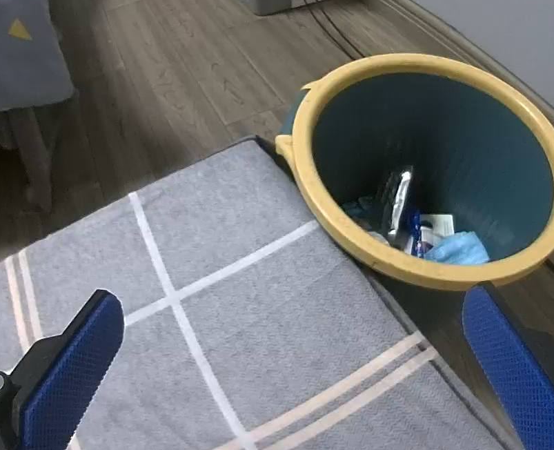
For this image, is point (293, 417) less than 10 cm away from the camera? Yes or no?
no

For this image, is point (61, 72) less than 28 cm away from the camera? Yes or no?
no

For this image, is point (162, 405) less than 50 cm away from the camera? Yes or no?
yes

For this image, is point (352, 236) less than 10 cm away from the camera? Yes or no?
no

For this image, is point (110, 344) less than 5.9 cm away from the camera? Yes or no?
no

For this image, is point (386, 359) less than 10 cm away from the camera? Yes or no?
no

